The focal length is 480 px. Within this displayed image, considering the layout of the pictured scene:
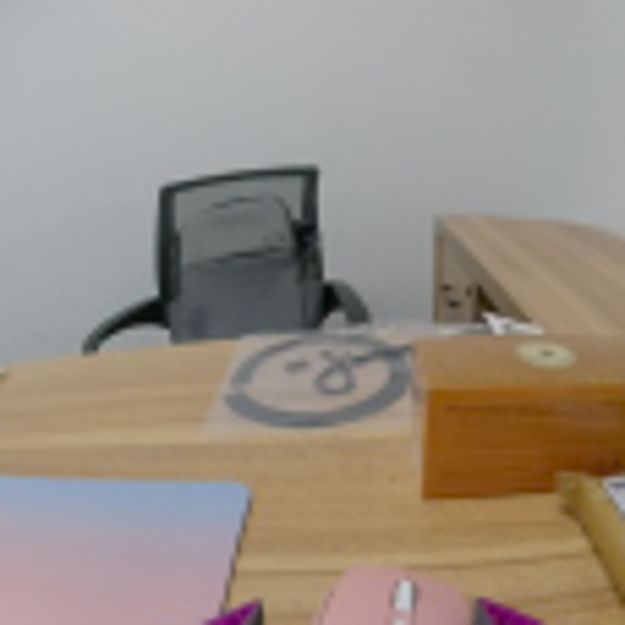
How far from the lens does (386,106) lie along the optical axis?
4.843ft

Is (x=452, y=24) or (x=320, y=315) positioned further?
(x=452, y=24)

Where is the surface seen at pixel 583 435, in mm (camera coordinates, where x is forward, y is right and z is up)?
(241, 158, -66)

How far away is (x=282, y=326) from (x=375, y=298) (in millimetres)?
718

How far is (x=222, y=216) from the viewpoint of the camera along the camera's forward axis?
44.80 inches

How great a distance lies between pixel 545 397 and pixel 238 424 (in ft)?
0.755

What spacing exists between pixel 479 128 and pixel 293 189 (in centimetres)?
70.7

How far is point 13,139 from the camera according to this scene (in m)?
1.571

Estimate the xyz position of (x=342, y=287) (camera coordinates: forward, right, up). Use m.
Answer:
(1.112, 0.068, 0.059)

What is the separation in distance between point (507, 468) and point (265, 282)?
0.865m

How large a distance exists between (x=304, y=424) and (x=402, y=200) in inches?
52.92

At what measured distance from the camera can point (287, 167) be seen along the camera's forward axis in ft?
4.048

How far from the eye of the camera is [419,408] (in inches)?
10.73

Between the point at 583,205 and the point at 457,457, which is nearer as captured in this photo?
the point at 457,457

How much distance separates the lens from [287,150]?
5.108 ft

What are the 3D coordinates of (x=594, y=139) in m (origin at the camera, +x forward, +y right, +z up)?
(1.125, 0.762, 0.539)

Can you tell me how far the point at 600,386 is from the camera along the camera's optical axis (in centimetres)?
23.1

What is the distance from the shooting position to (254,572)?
0.224 meters

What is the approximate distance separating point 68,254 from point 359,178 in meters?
1.137

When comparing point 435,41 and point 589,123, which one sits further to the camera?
point 435,41

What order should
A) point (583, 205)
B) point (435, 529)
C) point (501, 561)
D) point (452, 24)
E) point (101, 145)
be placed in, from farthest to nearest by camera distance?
1. point (101, 145)
2. point (452, 24)
3. point (583, 205)
4. point (435, 529)
5. point (501, 561)

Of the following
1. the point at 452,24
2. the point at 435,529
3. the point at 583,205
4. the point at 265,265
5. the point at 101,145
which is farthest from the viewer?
the point at 101,145

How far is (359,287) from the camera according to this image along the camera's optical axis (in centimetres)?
169.7
